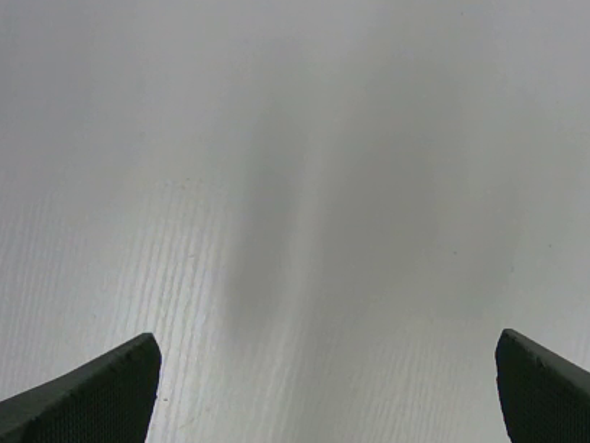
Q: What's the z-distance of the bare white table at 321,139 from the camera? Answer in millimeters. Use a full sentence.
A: Looking through the camera, the bare white table at 321,139 is about 308 mm away.
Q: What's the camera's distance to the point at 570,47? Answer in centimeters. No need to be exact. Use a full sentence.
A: From the lens, the point at 570,47 is about 32 cm away.
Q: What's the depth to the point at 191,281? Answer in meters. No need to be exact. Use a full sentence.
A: The distance between the lens and the point at 191,281 is 0.30 m.
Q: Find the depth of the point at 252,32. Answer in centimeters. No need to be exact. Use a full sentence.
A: The z-distance from the camera to the point at 252,32 is 31 cm.
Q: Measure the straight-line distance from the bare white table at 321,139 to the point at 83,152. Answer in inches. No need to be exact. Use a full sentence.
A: The real-world distance between the bare white table at 321,139 and the point at 83,152 is approximately 5 in.
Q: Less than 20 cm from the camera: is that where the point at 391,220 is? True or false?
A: false
